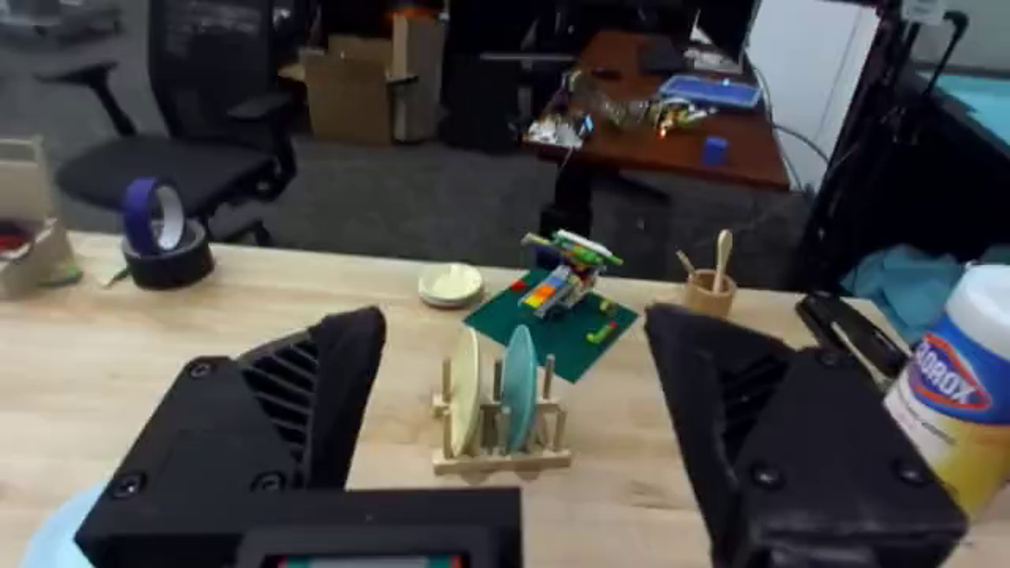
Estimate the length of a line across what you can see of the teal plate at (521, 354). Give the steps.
Physical size ≈ 11.4 cm
Edge pixels: (519, 325), (519, 450)
Size in the image = 450 − 325 = 125 px
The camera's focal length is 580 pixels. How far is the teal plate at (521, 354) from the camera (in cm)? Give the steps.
Depth = focal length × physical size ÷ size in the image = 580 × 11.4 ÷ 125 = 52.9 cm
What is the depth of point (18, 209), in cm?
72.6
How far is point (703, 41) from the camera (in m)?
2.517
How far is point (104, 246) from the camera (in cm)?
77.6
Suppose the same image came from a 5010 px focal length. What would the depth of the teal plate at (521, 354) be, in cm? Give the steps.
Depth = focal length × physical size ÷ size in the image = 5010 × 11.4 ÷ 125 = 456.9 cm
